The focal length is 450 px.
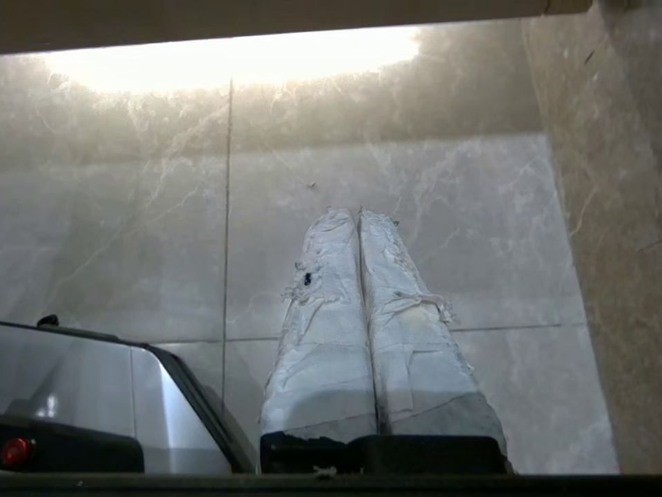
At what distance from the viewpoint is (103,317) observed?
716 millimetres

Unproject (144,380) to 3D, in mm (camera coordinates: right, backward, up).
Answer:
(-194, -454, -137)

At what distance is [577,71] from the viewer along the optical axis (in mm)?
684

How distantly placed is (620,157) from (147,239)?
2.362 feet

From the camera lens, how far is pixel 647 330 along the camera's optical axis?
1.854 ft

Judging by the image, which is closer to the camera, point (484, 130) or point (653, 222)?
point (653, 222)

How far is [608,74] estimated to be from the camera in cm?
60.5

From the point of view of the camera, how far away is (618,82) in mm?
586

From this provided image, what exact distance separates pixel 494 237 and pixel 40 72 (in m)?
0.919

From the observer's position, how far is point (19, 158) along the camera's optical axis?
2.645 ft

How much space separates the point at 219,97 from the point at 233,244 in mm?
293

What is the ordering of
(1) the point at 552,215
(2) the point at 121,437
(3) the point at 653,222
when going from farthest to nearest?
(1) the point at 552,215, (3) the point at 653,222, (2) the point at 121,437

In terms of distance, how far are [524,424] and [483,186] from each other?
0.380m

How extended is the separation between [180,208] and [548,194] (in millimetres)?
630

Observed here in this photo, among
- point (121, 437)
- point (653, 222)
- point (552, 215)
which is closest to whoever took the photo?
point (121, 437)

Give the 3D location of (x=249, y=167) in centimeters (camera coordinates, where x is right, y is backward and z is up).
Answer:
(-14.5, -78.8, 14.4)

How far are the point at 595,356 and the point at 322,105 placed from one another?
0.609 m

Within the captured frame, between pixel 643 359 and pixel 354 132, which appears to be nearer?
pixel 643 359

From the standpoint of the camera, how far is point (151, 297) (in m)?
0.724

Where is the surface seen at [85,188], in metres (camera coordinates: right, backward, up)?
(-0.444, -0.786, 0.109)

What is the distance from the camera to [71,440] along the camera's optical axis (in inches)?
17.17

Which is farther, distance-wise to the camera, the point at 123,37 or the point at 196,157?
the point at 196,157

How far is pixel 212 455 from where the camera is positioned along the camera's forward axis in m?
0.449
